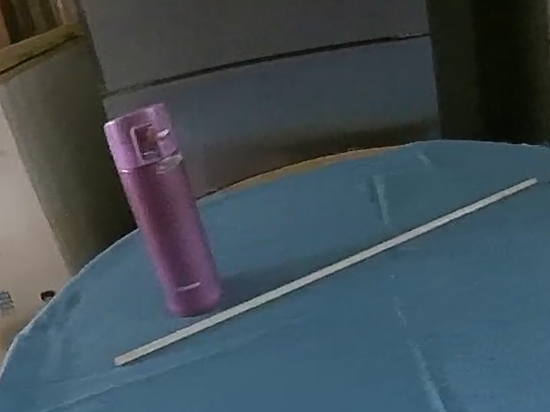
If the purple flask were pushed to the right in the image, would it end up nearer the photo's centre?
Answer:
yes
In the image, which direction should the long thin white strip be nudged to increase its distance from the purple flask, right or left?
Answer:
right
